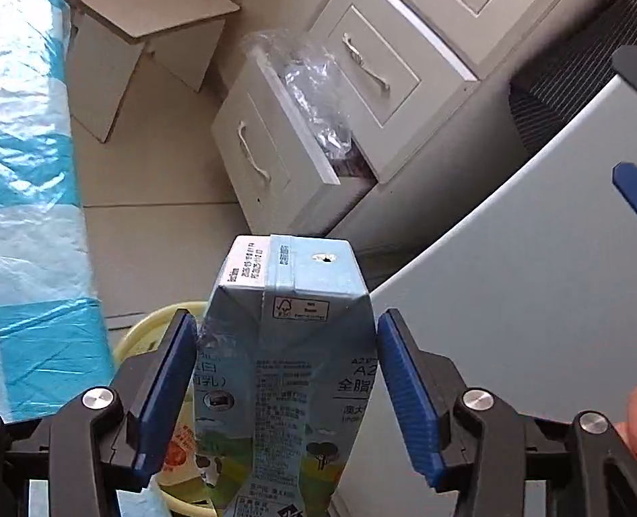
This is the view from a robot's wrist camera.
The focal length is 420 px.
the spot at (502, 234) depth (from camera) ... 345 millimetres.
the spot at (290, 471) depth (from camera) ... 121 millimetres.
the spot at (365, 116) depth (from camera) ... 624 millimetres.
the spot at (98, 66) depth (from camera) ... 646 millimetres.
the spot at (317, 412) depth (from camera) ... 118 millimetres.
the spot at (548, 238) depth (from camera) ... 315 millimetres.
